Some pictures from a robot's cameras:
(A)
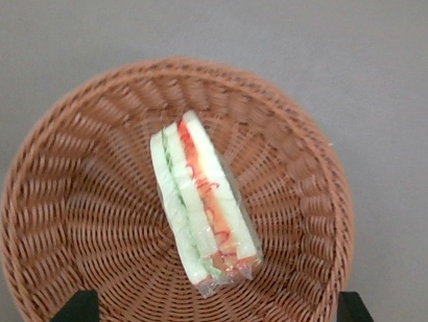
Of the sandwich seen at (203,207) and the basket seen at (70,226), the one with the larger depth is the basket.
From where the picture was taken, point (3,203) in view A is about 34.3 cm away.
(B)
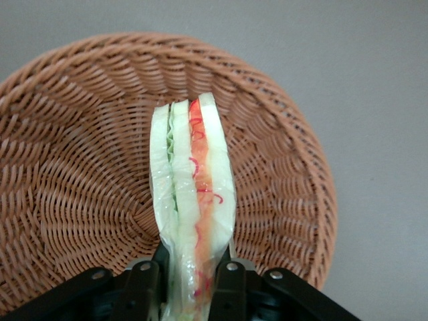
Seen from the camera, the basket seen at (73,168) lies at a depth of 22.8 cm.
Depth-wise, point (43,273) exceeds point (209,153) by 8.4 cm.
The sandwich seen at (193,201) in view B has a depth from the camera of 14.1 cm.
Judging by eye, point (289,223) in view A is 37.4 cm from the camera.
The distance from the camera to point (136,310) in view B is 8.4 cm.
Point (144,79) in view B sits 20.6 cm from the camera.
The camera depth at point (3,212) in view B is 21.2 cm.
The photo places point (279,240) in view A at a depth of 37.6 cm.
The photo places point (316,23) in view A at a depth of 37.5 cm.
